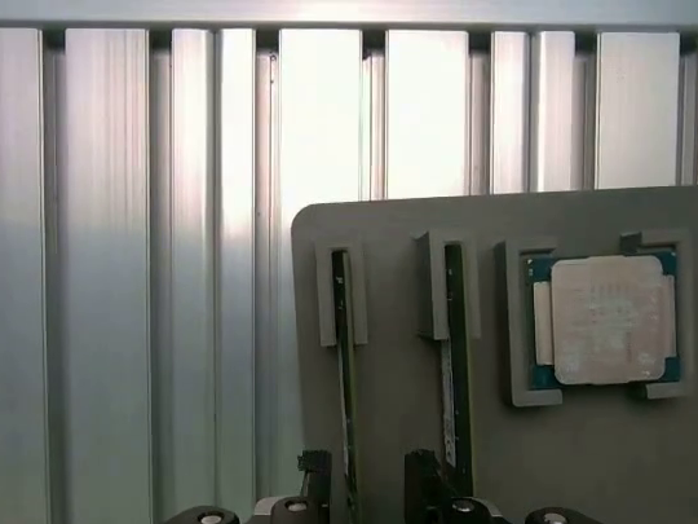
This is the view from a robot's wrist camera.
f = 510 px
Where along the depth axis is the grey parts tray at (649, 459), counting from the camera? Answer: About 0.186 m
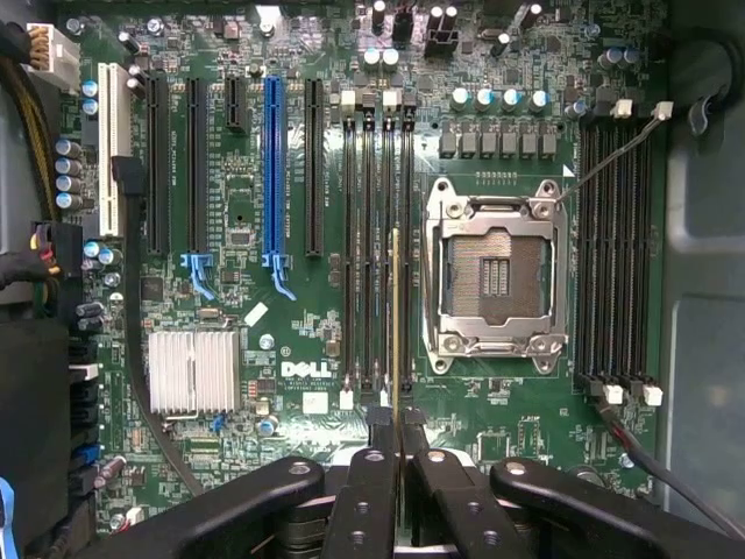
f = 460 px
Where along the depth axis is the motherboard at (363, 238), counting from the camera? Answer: About 0.241 m
